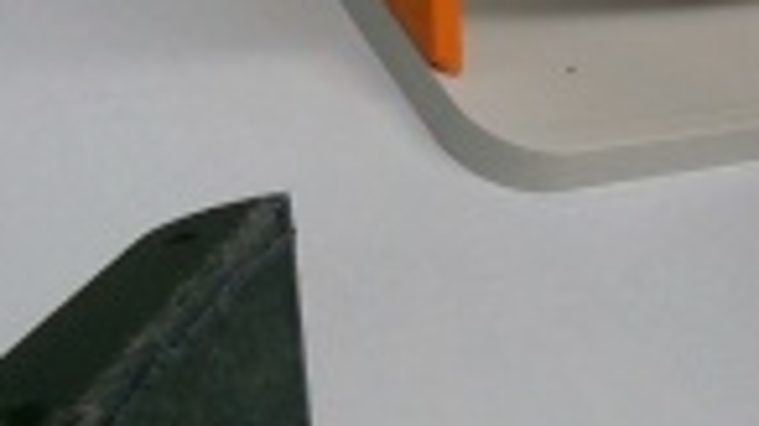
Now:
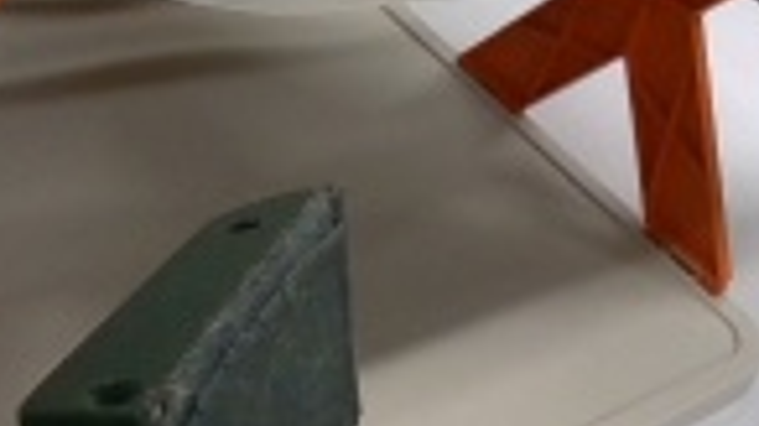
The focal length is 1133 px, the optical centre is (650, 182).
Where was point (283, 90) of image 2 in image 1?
out of view
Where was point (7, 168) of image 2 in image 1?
out of view
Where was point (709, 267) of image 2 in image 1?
out of view
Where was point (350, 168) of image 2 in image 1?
out of view
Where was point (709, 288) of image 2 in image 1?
out of view
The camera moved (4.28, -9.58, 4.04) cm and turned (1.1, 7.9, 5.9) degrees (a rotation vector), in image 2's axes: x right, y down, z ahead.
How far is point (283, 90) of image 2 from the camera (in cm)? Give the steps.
In image 1: out of view, so can't triangulate
Estimated depth ≈ 39.1 cm
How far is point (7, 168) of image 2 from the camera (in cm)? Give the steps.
In image 1: out of view, so can't triangulate
Estimated depth ≈ 31.3 cm
